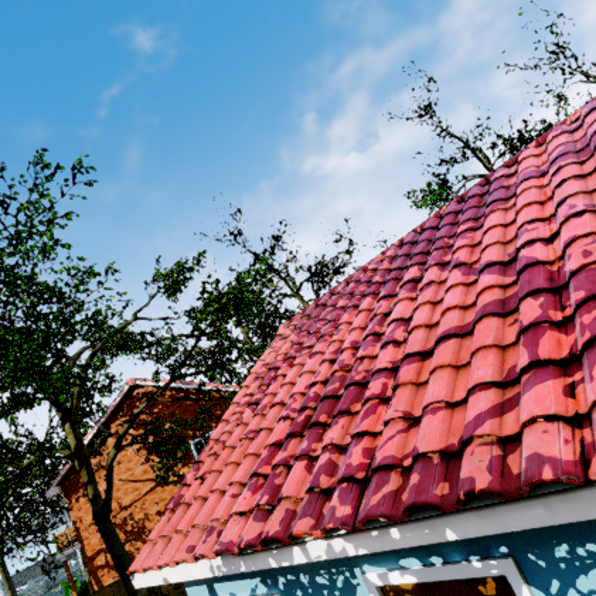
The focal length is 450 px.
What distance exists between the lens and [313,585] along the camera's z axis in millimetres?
5366

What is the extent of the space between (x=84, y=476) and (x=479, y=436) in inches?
596

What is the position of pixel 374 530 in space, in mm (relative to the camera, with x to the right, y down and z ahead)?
(645, 1958, 3811)

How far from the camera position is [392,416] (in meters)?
4.50

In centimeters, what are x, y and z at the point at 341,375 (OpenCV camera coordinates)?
(62, 111, 641)

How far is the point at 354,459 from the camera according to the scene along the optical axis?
4.53 meters

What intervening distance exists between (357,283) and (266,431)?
12.5ft

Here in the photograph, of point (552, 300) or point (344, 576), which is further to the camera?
point (344, 576)

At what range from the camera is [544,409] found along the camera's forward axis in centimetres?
312

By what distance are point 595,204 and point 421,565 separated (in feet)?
13.2

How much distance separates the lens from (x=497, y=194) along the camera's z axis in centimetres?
679

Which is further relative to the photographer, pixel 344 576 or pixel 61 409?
pixel 61 409

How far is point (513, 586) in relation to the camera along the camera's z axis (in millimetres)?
3679

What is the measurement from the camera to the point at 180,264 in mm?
21781

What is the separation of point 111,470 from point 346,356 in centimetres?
1204

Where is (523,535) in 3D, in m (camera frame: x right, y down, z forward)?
(1.80, 1.90, 3.60)

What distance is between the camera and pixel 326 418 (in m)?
5.82

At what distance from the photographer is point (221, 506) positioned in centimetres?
619

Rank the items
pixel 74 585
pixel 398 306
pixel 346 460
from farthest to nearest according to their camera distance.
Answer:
pixel 74 585 > pixel 398 306 > pixel 346 460

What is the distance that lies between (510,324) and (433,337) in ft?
3.55

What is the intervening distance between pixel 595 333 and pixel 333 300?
665cm

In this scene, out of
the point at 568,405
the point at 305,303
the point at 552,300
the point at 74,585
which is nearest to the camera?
the point at 568,405

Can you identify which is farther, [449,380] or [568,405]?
[449,380]
